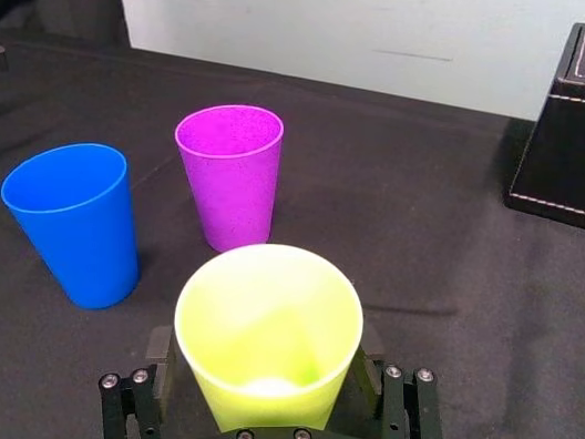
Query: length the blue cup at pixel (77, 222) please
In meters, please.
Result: around 0.094 meters
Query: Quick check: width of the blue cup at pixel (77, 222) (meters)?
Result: around 0.057 meters
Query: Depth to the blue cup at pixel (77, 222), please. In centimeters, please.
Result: around 21.0 centimeters
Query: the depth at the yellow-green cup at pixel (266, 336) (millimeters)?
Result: around 183 millimeters
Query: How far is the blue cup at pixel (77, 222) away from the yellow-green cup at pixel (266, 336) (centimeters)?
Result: around 10.4 centimeters
